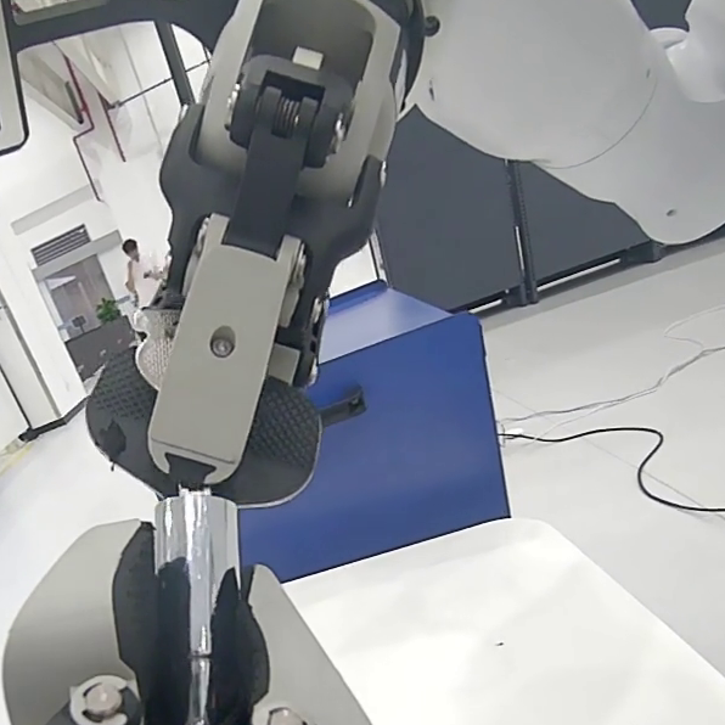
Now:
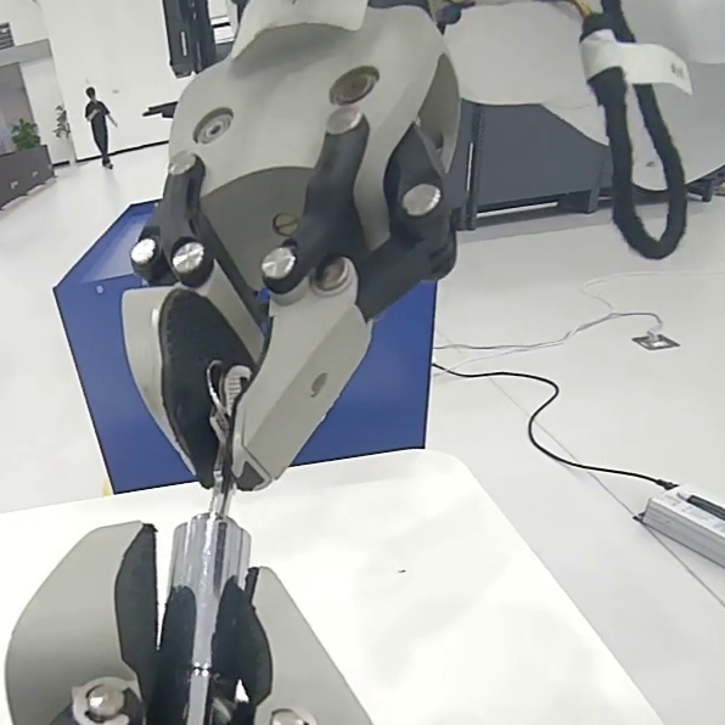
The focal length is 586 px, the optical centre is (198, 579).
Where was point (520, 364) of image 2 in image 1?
[614, 418]
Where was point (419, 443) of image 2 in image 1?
[504, 513]
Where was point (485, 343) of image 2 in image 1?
[573, 405]
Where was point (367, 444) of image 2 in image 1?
[451, 523]
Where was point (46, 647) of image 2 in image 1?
moved
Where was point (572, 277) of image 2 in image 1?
[651, 325]
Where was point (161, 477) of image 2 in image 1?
hidden
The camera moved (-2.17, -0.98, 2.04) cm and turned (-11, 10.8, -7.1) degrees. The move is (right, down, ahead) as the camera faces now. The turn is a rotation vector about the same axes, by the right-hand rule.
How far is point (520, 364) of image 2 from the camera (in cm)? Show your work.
Same point in image 1: (614, 418)
Lens distortion: too large to triangulate
Depth ≈ 213.0 cm
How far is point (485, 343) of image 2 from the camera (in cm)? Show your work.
Same point in image 1: (573, 405)
Lens distortion: too large to triangulate
Depth ≈ 231.4 cm
